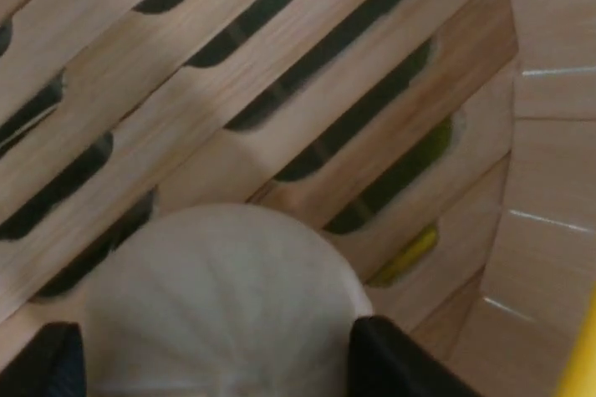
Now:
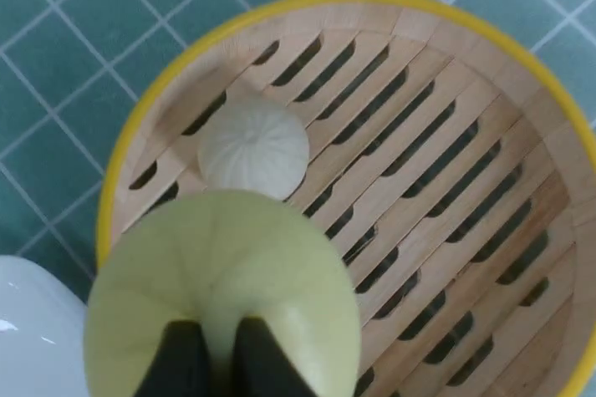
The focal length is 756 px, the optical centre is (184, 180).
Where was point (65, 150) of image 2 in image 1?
out of view
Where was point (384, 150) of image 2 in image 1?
out of view
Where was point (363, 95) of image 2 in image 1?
out of view
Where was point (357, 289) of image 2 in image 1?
[8, 225]
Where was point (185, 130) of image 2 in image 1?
out of view
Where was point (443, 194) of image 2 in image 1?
[236, 10]
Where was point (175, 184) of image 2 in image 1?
out of view
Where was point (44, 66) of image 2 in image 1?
out of view
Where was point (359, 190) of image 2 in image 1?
out of view
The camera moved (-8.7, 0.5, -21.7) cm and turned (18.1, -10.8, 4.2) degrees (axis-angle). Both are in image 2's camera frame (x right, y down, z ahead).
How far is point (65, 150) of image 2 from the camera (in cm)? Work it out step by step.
Same point in image 1: out of view, so can't triangulate
Estimated depth ≈ 41.3 cm
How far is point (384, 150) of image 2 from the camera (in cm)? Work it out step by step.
Same point in image 1: out of view, so can't triangulate
Estimated depth ≈ 37.0 cm
